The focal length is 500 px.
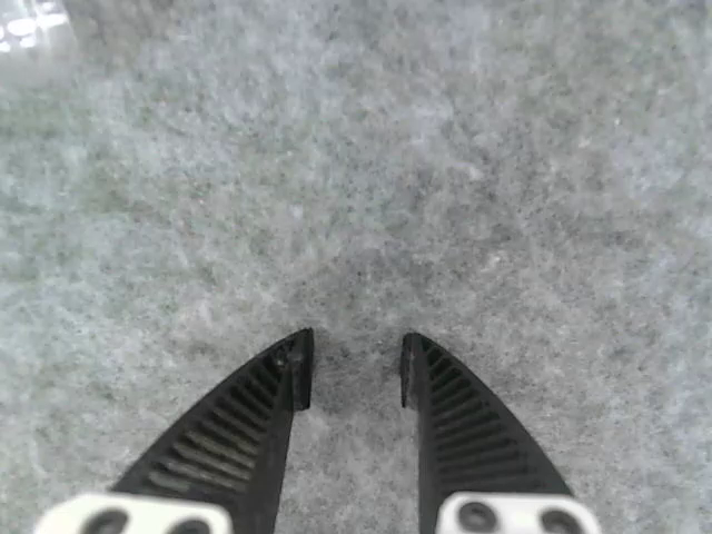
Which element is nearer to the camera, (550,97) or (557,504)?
(557,504)

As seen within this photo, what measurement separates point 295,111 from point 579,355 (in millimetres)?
92

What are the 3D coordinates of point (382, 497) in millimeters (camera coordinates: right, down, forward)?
(8, 62, 135)

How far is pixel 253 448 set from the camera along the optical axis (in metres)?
0.090

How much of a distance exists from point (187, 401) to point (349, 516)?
5.3 cm

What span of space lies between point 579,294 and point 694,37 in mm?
64

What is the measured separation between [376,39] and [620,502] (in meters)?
0.137

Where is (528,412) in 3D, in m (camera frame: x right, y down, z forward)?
(0.046, 0.039, 0.132)

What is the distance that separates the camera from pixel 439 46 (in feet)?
0.365

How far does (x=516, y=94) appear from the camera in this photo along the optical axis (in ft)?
0.375

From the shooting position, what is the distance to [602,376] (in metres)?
0.131

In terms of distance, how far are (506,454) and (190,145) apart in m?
0.090

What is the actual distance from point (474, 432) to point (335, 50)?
0.083 meters

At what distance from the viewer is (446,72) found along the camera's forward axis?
112mm

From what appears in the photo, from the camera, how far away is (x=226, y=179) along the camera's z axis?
114 mm

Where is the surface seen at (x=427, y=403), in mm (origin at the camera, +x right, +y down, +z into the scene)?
(15, 28, 100)

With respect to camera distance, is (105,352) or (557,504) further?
(105,352)

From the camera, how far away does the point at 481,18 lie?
110 mm

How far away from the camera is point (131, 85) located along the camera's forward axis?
109 mm

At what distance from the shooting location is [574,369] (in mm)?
130

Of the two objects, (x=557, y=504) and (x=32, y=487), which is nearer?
(x=557, y=504)
